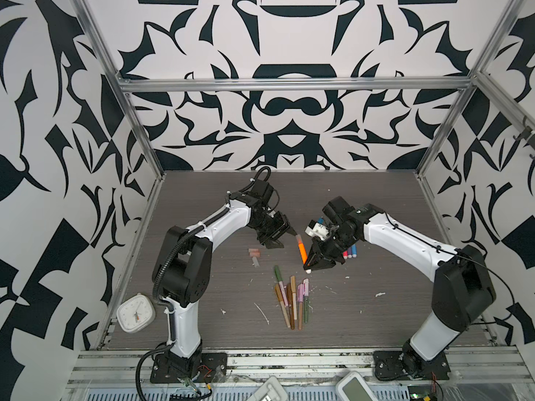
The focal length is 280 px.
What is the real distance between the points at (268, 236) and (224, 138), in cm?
52.8
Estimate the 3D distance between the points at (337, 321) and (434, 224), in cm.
54.6
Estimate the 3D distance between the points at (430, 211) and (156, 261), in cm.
103.4
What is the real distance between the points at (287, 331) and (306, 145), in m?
0.72
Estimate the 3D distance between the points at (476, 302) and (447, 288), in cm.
6.6
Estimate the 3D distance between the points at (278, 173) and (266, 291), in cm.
56.4
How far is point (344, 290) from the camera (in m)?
0.90
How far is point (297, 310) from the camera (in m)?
0.84
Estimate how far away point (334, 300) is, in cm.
87.7
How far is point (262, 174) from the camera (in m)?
0.82
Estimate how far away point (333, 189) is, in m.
1.17
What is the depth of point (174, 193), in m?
1.20
